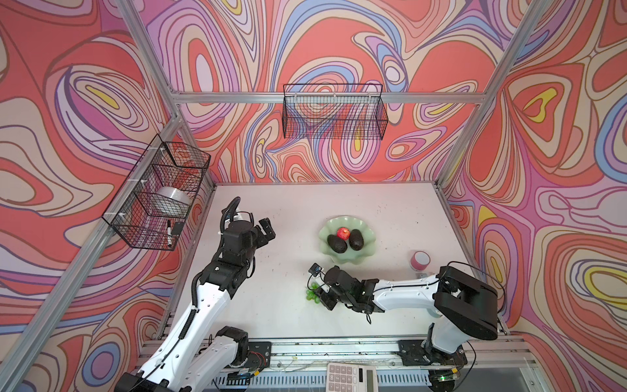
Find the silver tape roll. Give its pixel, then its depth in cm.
(180, 198), 74.8 cm
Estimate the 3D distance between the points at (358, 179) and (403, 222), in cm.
33.3
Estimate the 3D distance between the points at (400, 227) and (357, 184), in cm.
33.1
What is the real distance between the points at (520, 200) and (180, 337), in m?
1.010
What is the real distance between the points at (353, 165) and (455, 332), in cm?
83.7
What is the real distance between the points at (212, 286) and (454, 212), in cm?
113.6
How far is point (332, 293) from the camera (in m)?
0.743
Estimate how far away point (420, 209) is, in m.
1.140
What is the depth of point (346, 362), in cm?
73.7
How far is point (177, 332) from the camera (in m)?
0.436
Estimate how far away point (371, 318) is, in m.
0.831
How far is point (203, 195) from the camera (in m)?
1.210
